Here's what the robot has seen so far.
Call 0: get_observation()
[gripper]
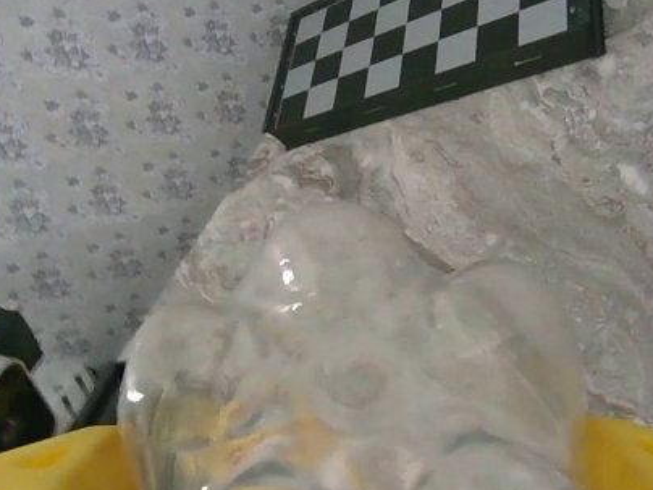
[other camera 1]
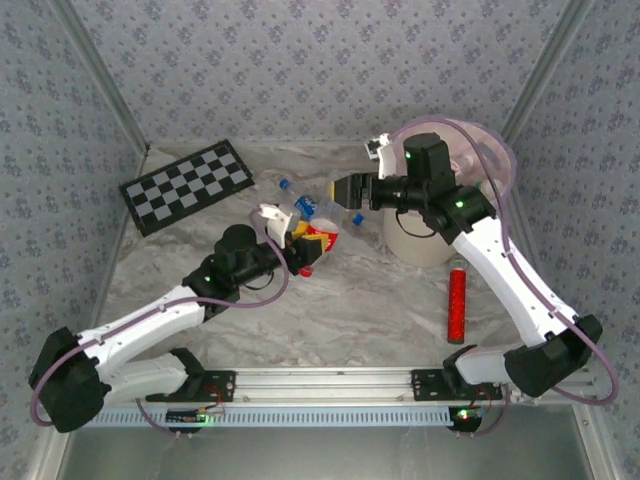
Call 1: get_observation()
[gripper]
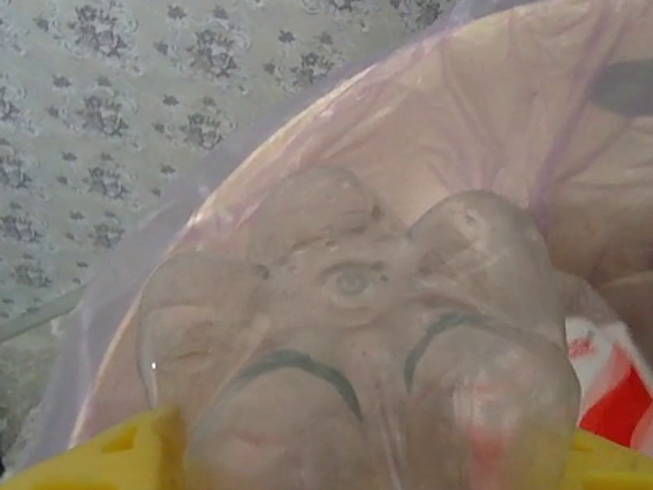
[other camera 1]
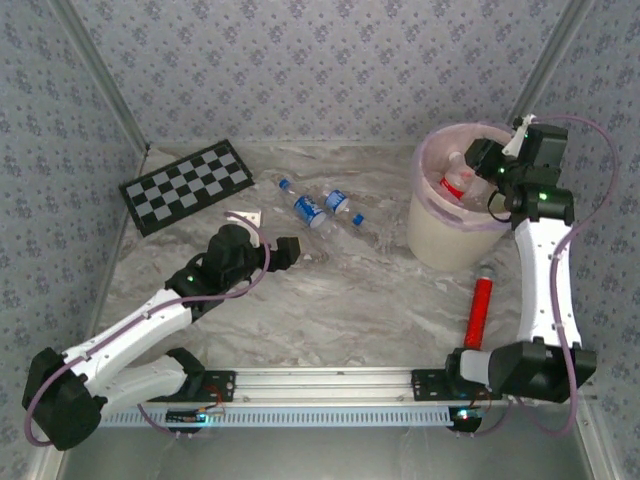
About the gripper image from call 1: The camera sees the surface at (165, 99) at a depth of 532 mm.
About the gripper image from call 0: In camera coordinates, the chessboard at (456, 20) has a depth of 574 mm.
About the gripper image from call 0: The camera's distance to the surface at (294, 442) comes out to 84 mm.
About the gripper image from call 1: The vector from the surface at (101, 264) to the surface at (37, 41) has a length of 297 mm.
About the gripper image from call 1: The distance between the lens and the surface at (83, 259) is 700 mm.
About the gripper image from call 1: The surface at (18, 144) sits 554 mm from the camera.
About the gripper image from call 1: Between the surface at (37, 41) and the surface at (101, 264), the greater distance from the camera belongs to the surface at (101, 264).
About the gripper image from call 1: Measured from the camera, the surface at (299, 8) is 476 mm away.
